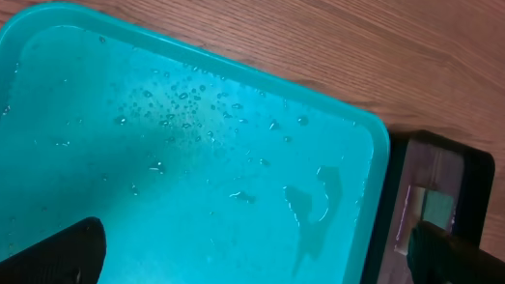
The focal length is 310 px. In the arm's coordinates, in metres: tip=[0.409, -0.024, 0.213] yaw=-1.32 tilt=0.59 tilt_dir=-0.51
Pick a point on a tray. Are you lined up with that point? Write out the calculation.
Tray: at (132, 131)
Where the gripper would land: (158, 150)
Offset right in the picture ≈ -0.022 m
Offset up in the picture ≈ 0.018 m
Picture right, in the arm's axes = (cos(yaw), sin(yaw)) = (cos(-1.32), sin(-1.32)) = (0.248, -0.969)
Picture up, in the arm's axes = (-sin(yaw), cos(yaw)) = (0.969, 0.248)
Move = offset right × picture right + offset up × picture up = -0.022 × (0.248, -0.969) + 0.018 × (0.969, 0.248) = (0.012, 0.026) m
Target = tip + move = (0.409, -0.024) + (0.012, 0.026) = (0.421, 0.002) m
Length of the move = √(0.012² + 0.026²) = 0.029 m
Lined up (within 0.02 m)? 0.029 ≥ 0.02, so no
